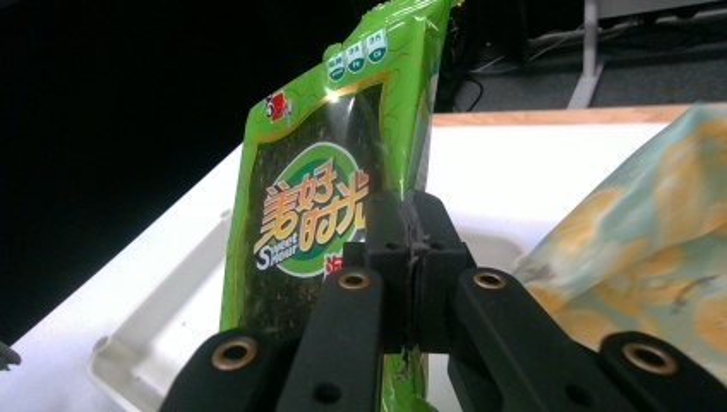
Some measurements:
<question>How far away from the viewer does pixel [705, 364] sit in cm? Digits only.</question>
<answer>18.8</answer>
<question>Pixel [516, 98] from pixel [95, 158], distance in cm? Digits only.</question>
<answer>155.4</answer>
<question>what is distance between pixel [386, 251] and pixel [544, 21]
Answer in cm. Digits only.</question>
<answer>207.3</answer>
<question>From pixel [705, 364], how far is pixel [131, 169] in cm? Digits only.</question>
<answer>122.5</answer>
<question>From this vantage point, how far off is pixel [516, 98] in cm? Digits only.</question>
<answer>161.0</answer>
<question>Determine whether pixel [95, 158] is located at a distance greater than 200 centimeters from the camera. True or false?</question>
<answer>false</answer>
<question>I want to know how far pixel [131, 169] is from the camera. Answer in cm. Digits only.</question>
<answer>106.3</answer>
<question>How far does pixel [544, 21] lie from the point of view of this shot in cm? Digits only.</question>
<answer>174.9</answer>
